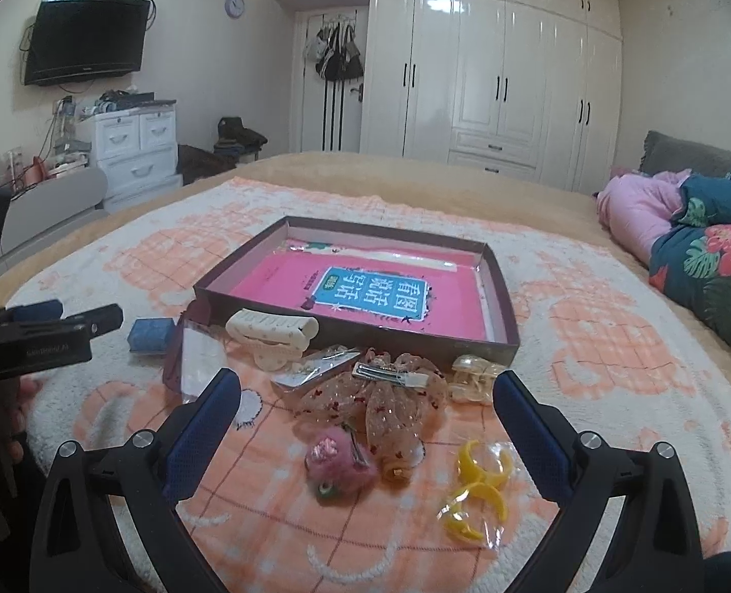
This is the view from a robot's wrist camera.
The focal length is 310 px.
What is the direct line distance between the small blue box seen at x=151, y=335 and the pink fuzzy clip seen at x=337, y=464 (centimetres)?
around 18.7cm

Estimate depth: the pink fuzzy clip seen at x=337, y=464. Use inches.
around 5.8in

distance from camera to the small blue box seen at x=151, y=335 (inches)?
around 8.5in

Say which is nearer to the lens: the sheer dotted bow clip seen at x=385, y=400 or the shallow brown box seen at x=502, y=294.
the sheer dotted bow clip

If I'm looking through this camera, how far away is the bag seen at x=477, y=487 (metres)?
around 0.145m

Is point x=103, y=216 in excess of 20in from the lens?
yes

